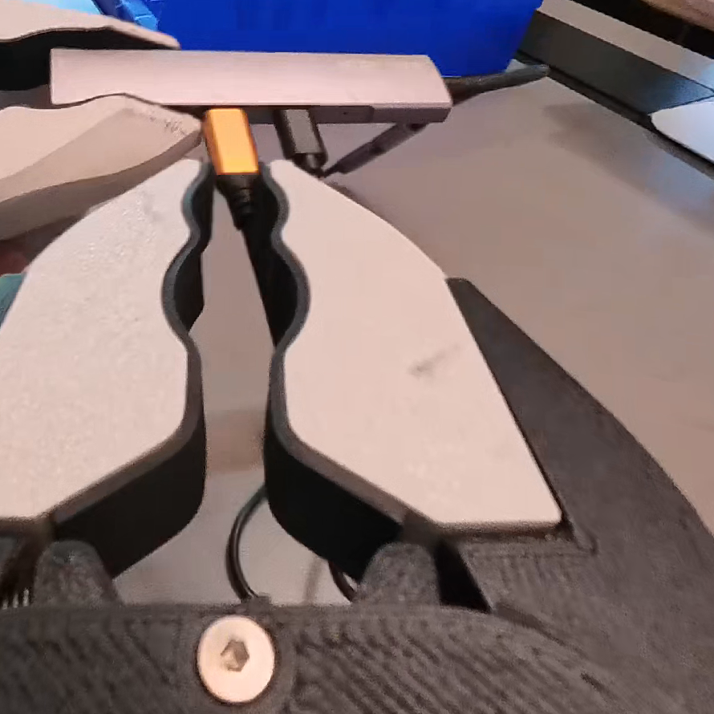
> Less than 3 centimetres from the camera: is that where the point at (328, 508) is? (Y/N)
N
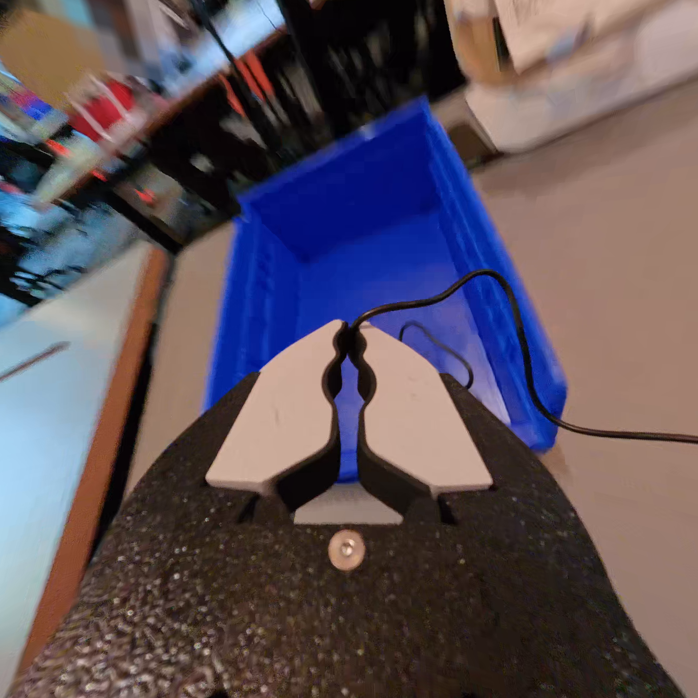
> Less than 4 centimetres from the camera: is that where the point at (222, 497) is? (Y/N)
N
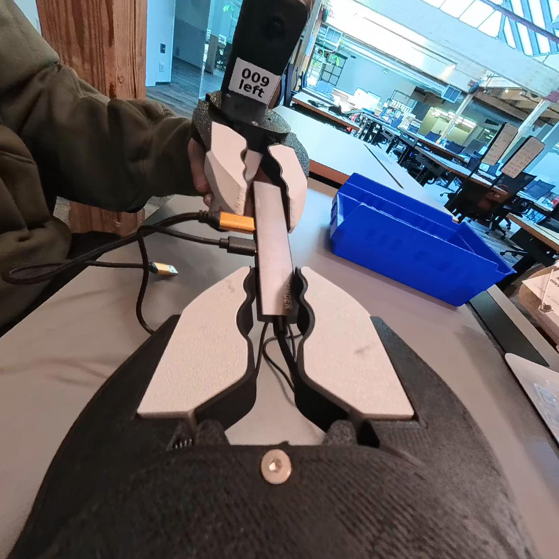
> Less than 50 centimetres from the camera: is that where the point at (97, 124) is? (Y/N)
Y
